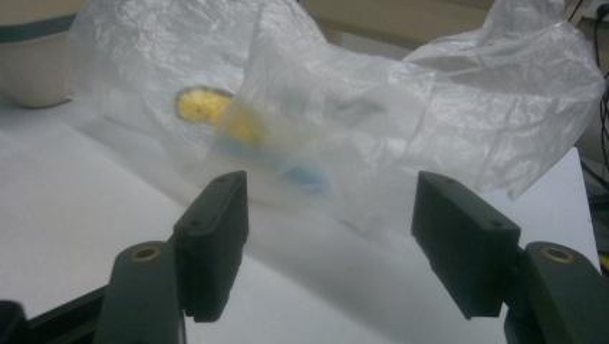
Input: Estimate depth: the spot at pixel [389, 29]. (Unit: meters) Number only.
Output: 1.533
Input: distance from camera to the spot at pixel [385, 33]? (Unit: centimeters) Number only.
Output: 155.7
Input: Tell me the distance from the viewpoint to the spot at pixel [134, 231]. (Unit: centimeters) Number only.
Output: 23.3
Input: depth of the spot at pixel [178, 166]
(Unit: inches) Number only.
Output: 10.9
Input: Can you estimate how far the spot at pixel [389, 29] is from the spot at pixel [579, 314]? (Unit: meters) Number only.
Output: 1.697
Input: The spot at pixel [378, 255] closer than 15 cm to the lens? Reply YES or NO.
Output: NO.
